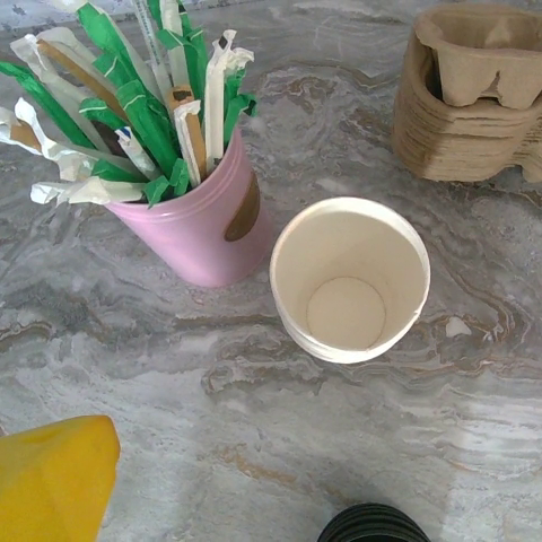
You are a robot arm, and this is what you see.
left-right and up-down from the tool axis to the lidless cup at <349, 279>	1.2 cm to the right; 8.4 cm down
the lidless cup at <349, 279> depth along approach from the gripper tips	24.3 cm
